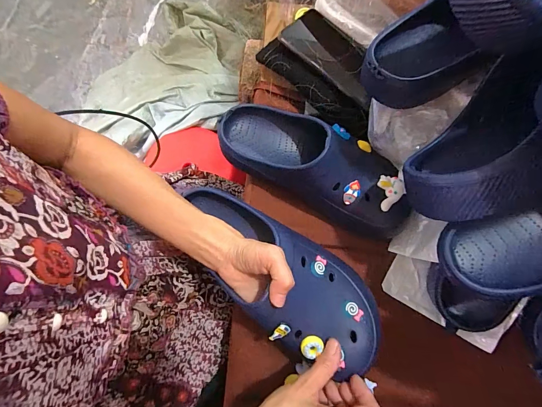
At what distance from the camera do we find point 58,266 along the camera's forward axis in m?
0.23

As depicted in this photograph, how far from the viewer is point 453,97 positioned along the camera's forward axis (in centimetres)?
33.4

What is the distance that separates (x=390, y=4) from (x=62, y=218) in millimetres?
446

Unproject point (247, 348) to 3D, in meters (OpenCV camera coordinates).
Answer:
(-0.030, 0.184, 0.396)

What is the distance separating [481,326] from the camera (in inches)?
14.31

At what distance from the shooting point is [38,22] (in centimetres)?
135.4

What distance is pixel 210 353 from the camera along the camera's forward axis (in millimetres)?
451

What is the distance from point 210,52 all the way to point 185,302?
0.84m

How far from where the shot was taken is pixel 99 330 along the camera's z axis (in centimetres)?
29.7

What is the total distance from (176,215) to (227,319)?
0.702 ft

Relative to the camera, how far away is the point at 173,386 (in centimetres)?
44.0

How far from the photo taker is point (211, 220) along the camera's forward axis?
13.91 inches

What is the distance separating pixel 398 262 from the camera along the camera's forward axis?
417 mm

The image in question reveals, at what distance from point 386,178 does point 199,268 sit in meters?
0.30

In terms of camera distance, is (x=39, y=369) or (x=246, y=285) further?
(x=246, y=285)

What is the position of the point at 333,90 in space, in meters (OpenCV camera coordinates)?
(0.083, -0.151, 0.416)

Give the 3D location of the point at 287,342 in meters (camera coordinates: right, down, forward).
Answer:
(0.017, 0.149, 0.335)

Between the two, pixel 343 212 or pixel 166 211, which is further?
pixel 343 212

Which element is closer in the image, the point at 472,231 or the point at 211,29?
the point at 472,231

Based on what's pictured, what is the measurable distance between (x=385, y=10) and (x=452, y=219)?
312 mm

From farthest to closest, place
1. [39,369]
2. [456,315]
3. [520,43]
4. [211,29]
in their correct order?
[211,29] > [456,315] > [520,43] > [39,369]

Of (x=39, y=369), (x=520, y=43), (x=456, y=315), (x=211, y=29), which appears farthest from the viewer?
(x=211, y=29)

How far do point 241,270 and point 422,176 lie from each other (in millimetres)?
199
